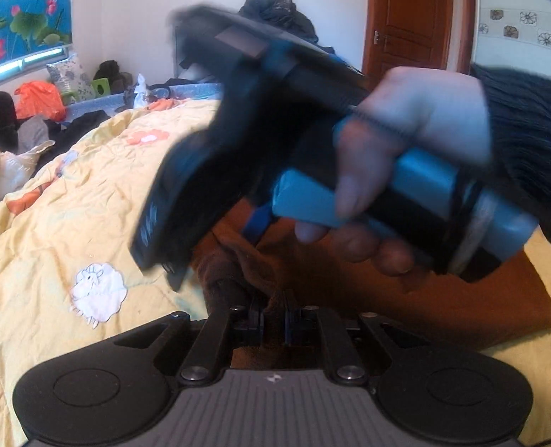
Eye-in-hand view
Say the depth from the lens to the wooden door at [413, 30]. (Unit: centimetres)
178.9
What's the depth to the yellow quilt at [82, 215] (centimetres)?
28.3
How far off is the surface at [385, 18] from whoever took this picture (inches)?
69.2
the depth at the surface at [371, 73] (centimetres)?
212.2
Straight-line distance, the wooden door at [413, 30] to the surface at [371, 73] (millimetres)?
678
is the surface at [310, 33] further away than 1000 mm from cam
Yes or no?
yes
